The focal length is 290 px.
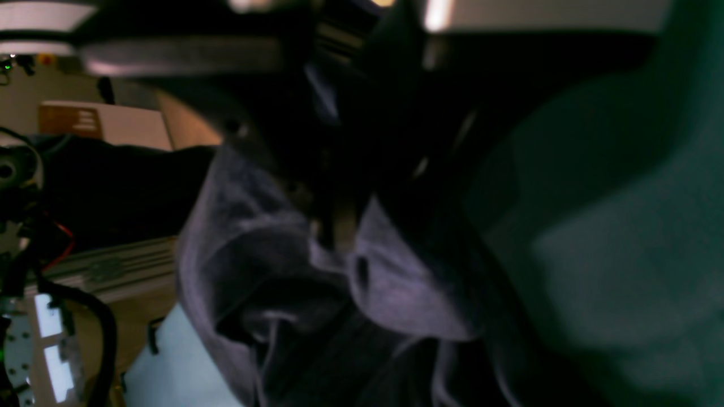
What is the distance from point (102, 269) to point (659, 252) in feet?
3.317

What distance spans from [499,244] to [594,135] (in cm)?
4.9

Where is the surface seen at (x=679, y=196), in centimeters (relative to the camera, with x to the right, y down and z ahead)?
(9.3, -0.2, 8.8)

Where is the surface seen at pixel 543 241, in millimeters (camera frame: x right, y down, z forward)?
(69, 15, 113)

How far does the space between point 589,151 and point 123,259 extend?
1013mm

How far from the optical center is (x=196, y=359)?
0.437m

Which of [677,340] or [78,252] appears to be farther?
[78,252]

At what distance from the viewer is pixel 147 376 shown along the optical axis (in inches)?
26.72

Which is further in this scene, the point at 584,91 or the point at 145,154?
the point at 145,154

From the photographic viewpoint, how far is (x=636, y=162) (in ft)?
0.309

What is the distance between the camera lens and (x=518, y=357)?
11.4 centimetres

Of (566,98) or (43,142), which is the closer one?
(566,98)

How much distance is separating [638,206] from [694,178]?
1.6 centimetres

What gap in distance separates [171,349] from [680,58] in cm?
67.3

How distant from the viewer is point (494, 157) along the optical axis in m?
0.122

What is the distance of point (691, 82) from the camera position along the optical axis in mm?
83

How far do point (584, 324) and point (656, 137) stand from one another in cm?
6.6

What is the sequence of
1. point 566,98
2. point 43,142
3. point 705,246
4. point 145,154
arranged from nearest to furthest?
point 705,246, point 566,98, point 43,142, point 145,154

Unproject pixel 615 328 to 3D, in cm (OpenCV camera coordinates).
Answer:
(8.5, 4.2, 10.2)

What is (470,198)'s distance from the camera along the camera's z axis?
0.129m

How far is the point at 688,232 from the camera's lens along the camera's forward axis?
0.087 m

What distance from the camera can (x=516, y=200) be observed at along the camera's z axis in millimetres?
118

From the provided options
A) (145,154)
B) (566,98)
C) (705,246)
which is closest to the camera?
(705,246)
